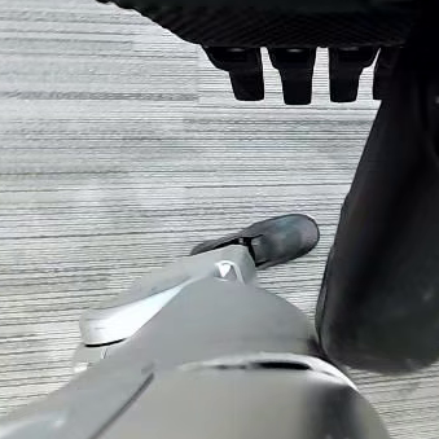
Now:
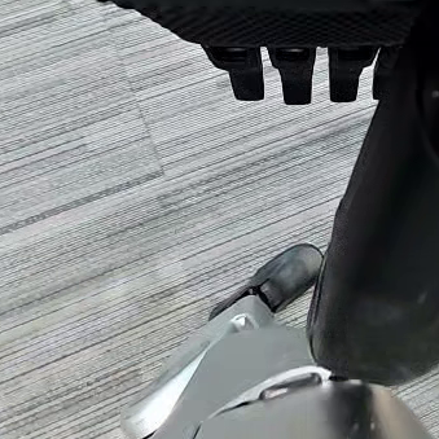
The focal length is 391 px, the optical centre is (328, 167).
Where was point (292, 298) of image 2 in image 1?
[278, 261]
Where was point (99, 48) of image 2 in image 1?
out of view
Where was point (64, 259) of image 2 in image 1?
[74, 145]
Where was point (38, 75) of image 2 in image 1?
out of view
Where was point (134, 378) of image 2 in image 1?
[101, 281]
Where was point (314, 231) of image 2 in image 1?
[318, 207]
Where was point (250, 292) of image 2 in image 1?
[240, 241]
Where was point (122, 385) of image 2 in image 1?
[87, 283]
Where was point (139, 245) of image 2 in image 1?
[149, 158]
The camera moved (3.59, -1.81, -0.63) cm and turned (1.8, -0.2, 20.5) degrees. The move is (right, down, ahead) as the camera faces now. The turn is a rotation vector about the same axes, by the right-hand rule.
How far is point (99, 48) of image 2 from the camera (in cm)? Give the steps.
Same point in image 1: out of view, so can't triangulate
Estimated depth ≈ 60.7 cm
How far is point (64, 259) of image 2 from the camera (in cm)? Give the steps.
Same point in image 1: (74, 145)
Lens distortion: small
Without the rotation = (74, 145) rotated by (-1.8, 0.2, -20.5) degrees = (86, 247)
Parallax in x = 86 - 64 = 22 px
Pixels from centre = 86 - 328 = -242 px
Depth = (focal length * move right - pixels from centre * move ahead) / parallax = (391 * 3.59 - (-242) * (-0.63)) / 22 = (1403.69 - 152.46) / 22 = 1251.23 / 22 = 56.9 cm
